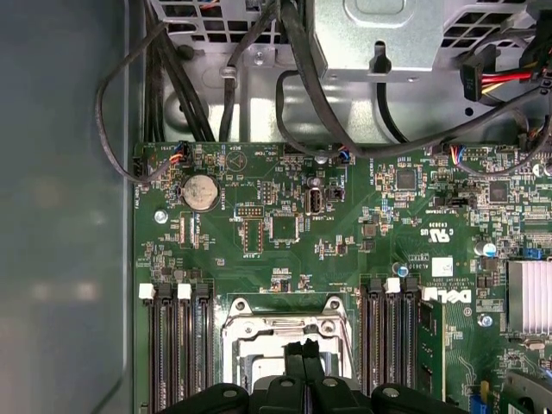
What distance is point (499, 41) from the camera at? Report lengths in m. About 0.206 m from the camera.
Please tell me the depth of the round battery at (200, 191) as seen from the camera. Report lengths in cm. Looks like 19.6 cm.
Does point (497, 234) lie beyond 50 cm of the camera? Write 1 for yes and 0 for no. 0
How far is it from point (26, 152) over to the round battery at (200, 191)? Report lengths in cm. It comes to 9.2 cm.
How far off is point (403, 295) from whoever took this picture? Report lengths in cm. Maybe 19.4 cm.
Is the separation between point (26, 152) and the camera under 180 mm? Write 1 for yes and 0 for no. 1
